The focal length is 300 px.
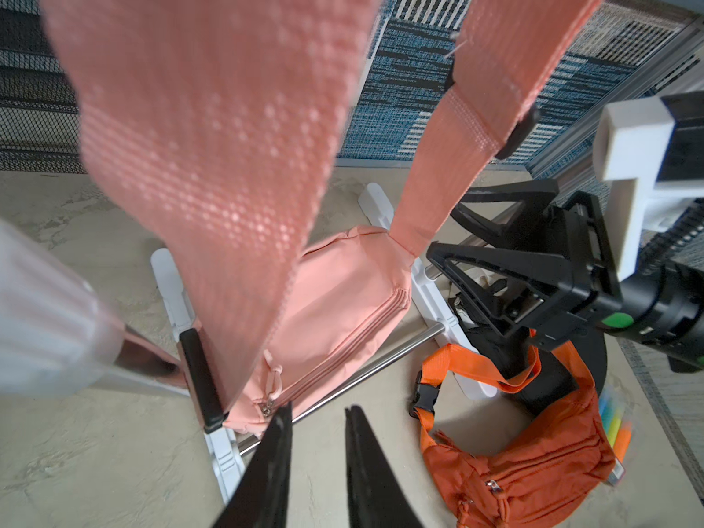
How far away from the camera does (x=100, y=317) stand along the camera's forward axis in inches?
2.77

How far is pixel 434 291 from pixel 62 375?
1.624 feet

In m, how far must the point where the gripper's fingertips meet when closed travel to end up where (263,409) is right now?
0.210

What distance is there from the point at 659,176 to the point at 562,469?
44.2 centimetres

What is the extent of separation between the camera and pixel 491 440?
50.2 cm

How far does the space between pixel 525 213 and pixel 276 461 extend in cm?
25.0

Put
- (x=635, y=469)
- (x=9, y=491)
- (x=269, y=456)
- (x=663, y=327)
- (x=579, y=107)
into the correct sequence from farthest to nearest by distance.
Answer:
(x=579, y=107) > (x=635, y=469) > (x=9, y=491) > (x=663, y=327) > (x=269, y=456)

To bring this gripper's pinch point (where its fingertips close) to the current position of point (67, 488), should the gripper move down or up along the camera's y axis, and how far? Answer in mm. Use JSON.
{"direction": "down", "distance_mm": 190}

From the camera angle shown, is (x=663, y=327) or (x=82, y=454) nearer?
(x=663, y=327)

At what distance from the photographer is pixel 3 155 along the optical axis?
14.66 inches

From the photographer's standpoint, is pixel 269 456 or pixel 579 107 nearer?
pixel 269 456

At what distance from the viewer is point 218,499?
1.148 feet

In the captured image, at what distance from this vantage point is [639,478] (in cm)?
57.0

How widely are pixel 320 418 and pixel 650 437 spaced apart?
63.0 cm

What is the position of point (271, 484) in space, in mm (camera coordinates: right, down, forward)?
(-19, 49, 69)

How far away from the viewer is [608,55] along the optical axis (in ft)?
1.960

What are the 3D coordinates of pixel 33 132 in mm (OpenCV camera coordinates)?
(-452, -175, 368)

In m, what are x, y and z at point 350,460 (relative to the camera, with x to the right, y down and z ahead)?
(-0.001, 0.045, 0.074)

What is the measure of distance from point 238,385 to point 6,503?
0.423 m

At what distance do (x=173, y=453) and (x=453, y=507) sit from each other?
38.0 centimetres

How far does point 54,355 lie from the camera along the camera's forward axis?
5.9 cm

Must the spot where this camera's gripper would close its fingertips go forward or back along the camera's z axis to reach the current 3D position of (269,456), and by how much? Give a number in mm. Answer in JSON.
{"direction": "back", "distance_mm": 21}

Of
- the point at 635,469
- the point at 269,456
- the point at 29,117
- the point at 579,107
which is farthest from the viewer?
the point at 579,107

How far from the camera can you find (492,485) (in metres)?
0.405

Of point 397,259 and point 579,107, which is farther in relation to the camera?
point 579,107

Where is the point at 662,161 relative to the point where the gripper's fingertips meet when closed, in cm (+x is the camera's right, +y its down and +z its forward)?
(16.8, -9.7, 7.2)

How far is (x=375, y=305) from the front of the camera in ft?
1.153
